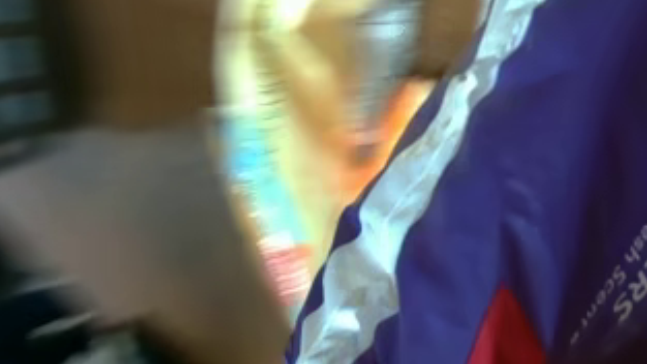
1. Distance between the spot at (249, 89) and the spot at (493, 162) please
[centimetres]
about 17.4 centimetres
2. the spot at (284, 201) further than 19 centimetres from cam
yep
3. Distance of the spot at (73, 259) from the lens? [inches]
about 26.4 inches
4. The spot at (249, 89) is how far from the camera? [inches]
about 9.7 inches
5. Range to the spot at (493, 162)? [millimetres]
about 81 millimetres
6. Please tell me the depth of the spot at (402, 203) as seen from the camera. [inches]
about 3.4 inches
